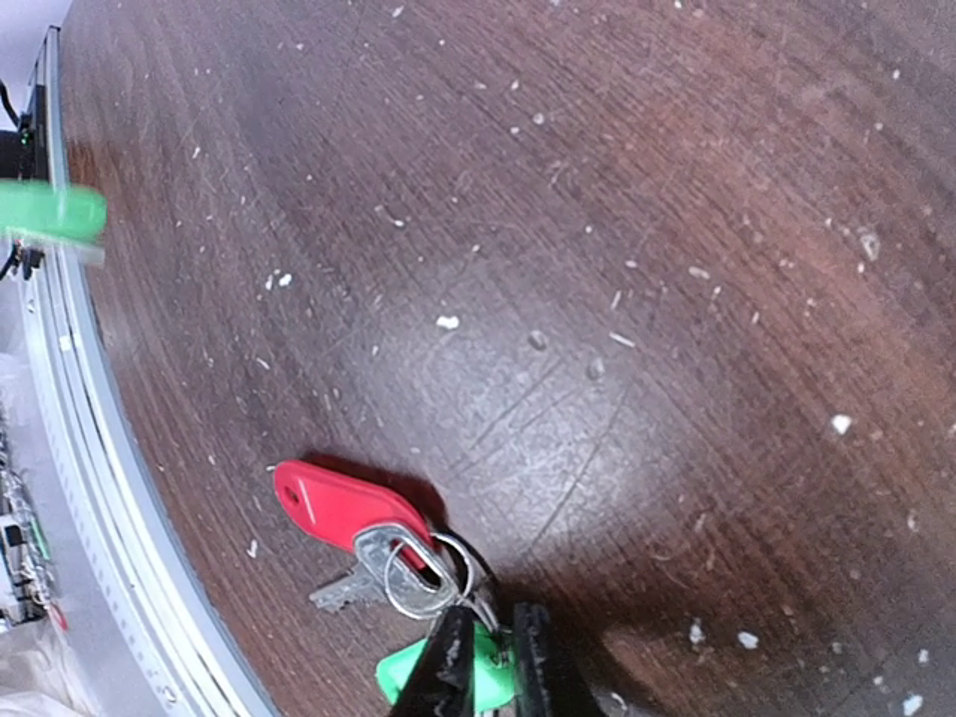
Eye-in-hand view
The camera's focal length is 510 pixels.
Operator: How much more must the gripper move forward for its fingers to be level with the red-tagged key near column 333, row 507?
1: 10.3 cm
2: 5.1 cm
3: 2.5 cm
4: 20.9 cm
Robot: 3
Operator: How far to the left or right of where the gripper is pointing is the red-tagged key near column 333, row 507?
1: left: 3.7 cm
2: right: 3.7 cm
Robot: 1
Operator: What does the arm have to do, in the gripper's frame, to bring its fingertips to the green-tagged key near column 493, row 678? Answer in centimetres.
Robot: right: 0.0 cm, down: 1.2 cm, back: 0.6 cm
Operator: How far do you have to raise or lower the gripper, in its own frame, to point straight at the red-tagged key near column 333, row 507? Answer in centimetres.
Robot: up: 1.0 cm
